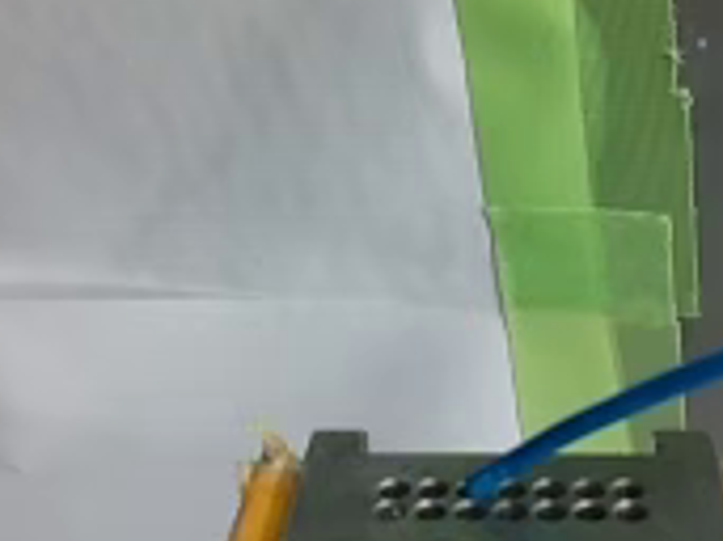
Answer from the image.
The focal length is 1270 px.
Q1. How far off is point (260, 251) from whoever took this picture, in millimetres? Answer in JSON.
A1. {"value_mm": 307}

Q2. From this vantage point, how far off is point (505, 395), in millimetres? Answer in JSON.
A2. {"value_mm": 294}

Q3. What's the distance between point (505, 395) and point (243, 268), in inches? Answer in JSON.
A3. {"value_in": 3}

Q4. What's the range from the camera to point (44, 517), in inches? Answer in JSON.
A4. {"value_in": 16}

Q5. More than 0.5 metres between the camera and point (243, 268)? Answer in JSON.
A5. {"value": false}

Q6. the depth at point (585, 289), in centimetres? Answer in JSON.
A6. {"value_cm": 27}

